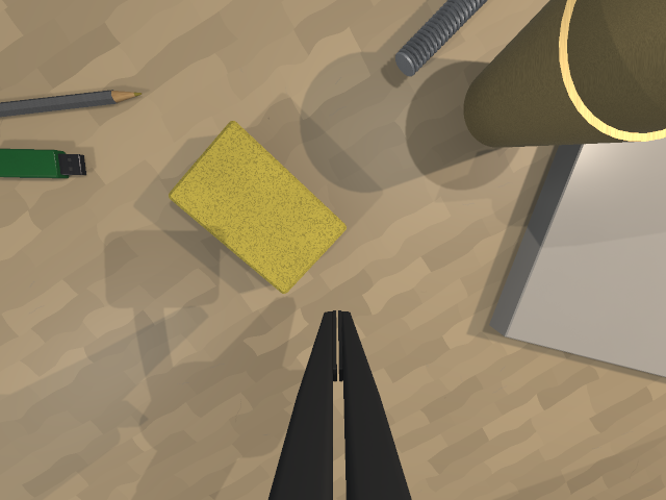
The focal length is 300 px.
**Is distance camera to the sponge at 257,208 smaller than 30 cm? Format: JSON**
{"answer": true}

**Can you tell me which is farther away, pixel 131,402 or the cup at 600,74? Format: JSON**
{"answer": "pixel 131,402"}

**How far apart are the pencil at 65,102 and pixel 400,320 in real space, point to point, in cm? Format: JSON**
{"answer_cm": 24.9}

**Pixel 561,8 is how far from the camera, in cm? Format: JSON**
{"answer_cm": 10.6}

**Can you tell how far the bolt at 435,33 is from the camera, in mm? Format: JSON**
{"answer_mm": 166}

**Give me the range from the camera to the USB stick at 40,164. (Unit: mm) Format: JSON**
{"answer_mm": 177}

